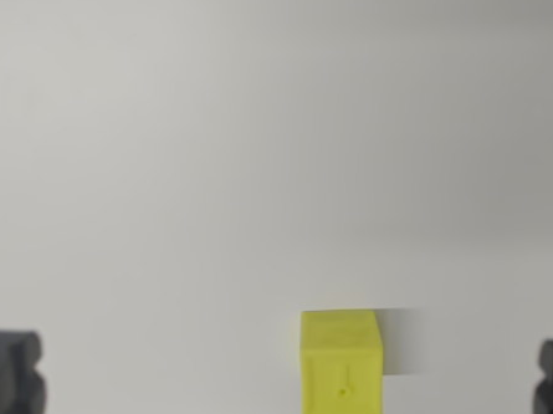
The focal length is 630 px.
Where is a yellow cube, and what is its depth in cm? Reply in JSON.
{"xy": [342, 343], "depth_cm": 41.2}
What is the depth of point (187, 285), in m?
0.455
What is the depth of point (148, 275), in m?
0.453
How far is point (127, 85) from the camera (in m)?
0.416
